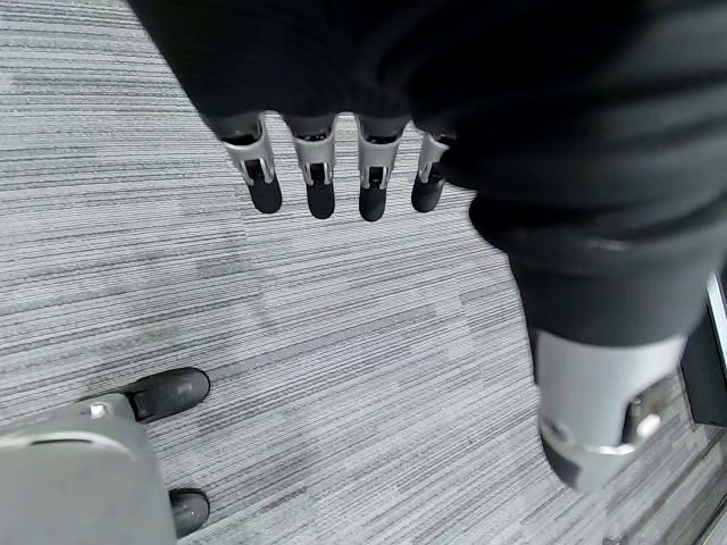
The spot at pixel <473, 249> appears at a camera distance of 89.1 centimetres.
The camera's distance to the spot at pixel <148, 371> comes out to 55.0 centimetres.
In this image, the depth of the spot at pixel <521, 424> is roughly 89.3 centimetres.
The spot at pixel <295, 111> appears at a camera distance of 8.8 centimetres.
From the viewpoint of this photo, the spot at pixel <148, 309> is 56.1 centimetres away.
